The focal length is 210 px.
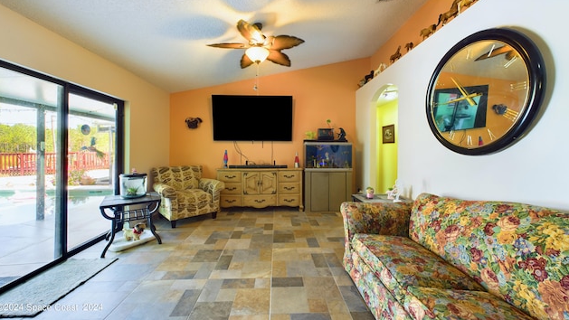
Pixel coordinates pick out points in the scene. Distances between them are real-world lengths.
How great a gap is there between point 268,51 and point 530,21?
206cm

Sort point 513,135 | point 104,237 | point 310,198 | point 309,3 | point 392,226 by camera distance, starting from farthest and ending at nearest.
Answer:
1. point 310,198
2. point 104,237
3. point 309,3
4. point 392,226
5. point 513,135

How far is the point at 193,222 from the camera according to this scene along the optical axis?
3.33 meters

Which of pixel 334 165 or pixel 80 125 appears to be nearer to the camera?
pixel 80 125

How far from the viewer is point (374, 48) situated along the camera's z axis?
385cm

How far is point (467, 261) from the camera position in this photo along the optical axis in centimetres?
127

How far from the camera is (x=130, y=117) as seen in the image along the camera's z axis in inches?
121

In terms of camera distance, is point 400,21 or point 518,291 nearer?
point 518,291

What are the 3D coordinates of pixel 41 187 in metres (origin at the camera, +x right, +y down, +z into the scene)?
(-2.41, 0.27, 2.06)

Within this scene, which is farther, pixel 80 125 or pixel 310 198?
pixel 310 198

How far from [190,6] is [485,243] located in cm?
292

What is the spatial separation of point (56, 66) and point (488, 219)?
375 cm

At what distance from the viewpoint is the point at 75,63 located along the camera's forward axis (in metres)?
2.21

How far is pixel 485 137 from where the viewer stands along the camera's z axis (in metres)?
1.52

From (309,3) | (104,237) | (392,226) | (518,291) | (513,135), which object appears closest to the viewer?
(518,291)

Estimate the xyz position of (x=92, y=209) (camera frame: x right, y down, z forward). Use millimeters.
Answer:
(-2517, 647, 2731)

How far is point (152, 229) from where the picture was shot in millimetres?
2626

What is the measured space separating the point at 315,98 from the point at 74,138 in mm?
3802

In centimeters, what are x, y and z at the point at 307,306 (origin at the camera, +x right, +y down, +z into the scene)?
(17, 110, 155)

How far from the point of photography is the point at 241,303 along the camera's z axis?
5.22 ft

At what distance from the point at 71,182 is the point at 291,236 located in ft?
8.82

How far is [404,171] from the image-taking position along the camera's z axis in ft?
8.37

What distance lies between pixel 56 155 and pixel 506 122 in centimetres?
395
